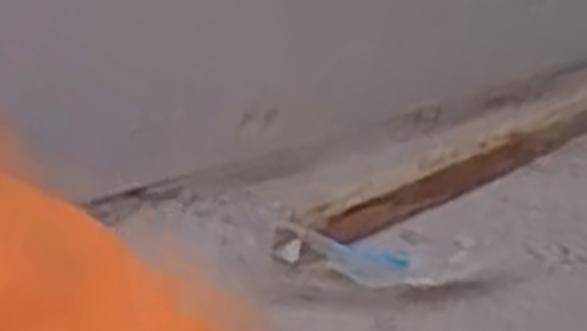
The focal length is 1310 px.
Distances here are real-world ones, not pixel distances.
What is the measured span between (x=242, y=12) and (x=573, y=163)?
25.7 cm

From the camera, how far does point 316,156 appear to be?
34.52 inches

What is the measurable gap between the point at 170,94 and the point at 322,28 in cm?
12.8

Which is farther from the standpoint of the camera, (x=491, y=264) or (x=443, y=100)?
(x=443, y=100)

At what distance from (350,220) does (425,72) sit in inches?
6.70

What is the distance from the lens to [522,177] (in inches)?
35.15

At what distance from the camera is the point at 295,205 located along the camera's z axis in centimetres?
79.6

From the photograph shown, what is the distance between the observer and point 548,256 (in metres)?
0.831

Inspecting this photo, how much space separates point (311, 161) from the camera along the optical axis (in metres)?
0.879

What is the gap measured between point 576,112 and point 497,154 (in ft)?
0.294

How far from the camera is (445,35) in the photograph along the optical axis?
3.067ft

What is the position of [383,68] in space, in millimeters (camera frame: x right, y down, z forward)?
(65, -70, 941)

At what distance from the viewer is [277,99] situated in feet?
2.835

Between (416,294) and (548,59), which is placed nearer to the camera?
(416,294)

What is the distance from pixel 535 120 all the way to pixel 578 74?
0.049 m

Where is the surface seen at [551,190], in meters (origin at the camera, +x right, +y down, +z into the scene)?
(0.177, 0.017, 0.883)

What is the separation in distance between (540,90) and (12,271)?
759 millimetres

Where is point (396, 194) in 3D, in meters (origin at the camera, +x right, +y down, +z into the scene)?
(0.067, 0.019, 0.847)

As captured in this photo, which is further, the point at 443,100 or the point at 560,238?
the point at 443,100

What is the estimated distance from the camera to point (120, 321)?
22.6 centimetres

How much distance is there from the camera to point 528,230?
851 millimetres
